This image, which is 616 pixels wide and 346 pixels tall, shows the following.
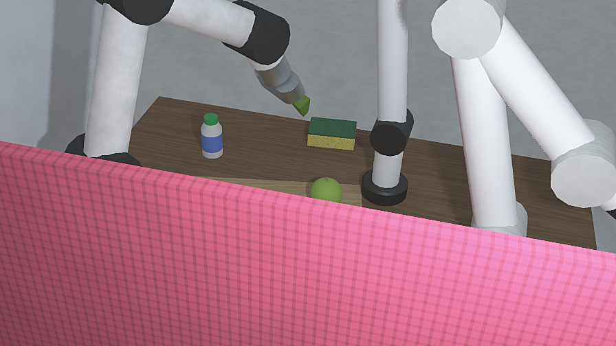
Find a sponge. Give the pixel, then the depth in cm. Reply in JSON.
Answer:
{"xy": [331, 133], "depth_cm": 156.1}

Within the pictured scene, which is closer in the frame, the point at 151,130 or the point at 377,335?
the point at 377,335

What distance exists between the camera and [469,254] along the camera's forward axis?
609 millimetres

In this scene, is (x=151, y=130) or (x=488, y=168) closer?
(x=488, y=168)

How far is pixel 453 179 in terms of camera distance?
4.931ft

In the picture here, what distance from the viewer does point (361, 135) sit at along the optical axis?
162.8cm

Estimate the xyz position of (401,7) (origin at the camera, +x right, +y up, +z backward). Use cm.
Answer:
(16.0, 28.4, -119.3)

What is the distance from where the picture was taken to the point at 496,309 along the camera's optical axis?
0.64 m

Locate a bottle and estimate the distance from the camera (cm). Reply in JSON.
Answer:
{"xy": [212, 136], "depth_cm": 149.5}

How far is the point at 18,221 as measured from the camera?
72.7 centimetres

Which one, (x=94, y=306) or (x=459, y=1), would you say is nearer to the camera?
(x=94, y=306)

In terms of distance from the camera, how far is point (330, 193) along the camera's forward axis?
4.473 ft

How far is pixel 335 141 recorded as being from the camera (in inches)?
61.63

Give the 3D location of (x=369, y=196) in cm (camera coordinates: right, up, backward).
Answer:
(12.5, -4.8, -141.6)

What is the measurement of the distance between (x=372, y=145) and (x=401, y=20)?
0.836ft

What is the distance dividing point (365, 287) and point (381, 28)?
0.67 m

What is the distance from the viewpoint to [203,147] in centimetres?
151.9

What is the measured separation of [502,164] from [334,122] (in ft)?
2.06

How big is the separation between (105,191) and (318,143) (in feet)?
3.06
